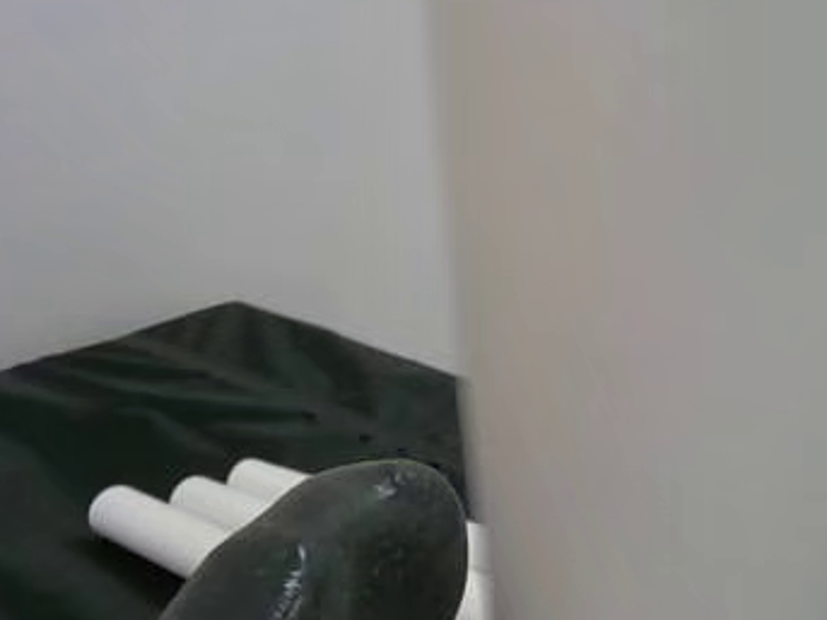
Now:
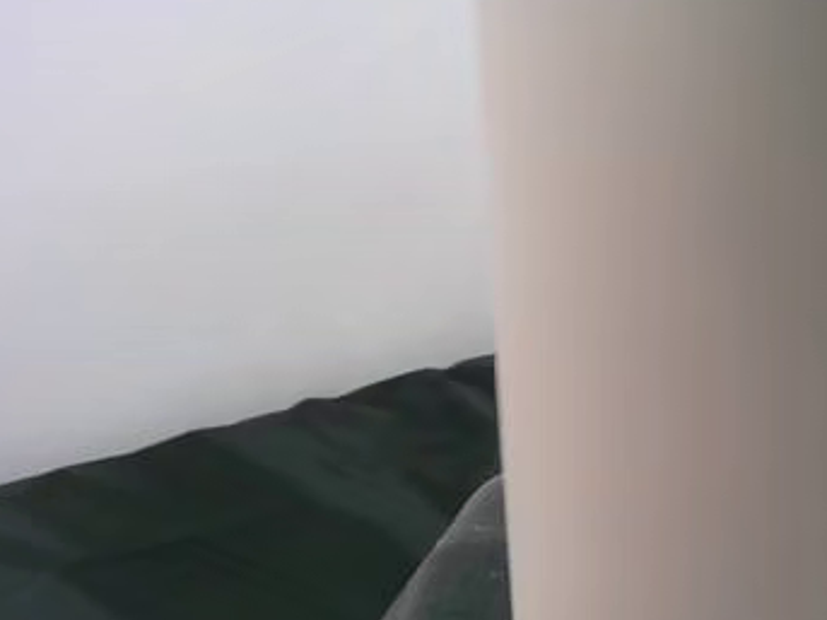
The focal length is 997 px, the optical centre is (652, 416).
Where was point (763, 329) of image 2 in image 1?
out of view
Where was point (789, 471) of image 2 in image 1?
out of view
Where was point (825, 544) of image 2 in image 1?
out of view
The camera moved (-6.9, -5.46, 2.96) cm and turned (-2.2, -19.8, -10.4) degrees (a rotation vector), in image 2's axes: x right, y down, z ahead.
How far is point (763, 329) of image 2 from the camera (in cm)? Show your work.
In image 1: out of view, so can't triangulate
Depth ≈ 4.9 cm
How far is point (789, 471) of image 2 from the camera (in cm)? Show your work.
In image 1: out of view, so can't triangulate
Depth ≈ 5.2 cm
